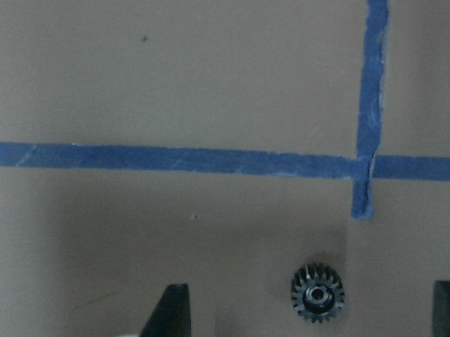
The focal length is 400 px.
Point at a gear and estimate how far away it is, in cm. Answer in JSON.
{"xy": [316, 285], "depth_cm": 16.6}
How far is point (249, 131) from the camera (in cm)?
16.4
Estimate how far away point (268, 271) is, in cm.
17.1
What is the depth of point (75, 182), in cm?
16.6
